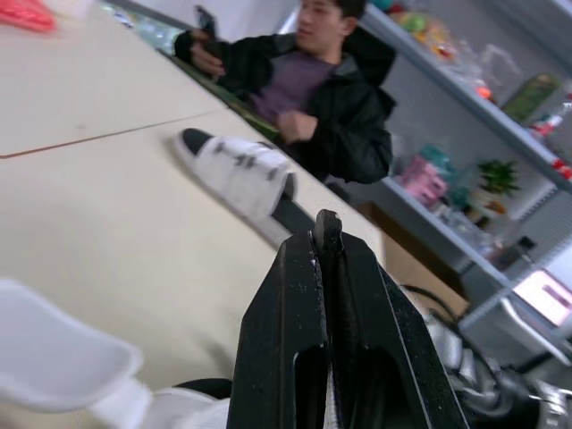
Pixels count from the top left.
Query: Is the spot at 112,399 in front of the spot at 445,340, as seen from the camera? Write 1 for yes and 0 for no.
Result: 1
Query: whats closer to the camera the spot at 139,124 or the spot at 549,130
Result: the spot at 139,124
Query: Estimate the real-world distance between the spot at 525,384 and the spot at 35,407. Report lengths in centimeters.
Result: around 33.0 centimeters
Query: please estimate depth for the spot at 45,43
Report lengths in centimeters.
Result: around 42.1 centimeters
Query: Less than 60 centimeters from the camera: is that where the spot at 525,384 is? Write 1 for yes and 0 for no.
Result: 1
